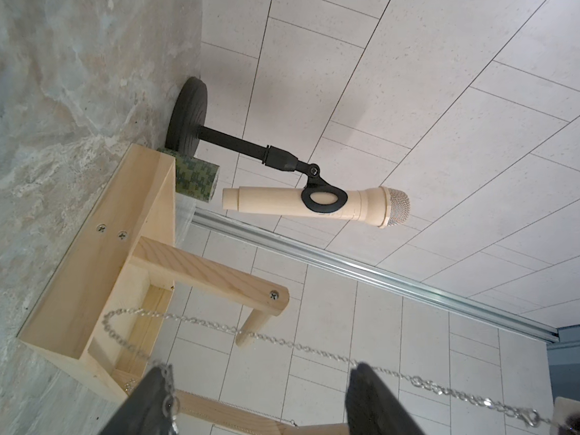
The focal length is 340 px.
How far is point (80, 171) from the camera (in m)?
0.209
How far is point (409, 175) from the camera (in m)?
0.560
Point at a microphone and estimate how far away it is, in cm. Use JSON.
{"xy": [379, 206], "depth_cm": 41.2}
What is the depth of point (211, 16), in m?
0.418
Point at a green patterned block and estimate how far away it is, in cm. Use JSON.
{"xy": [194, 171], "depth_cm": 34.5}
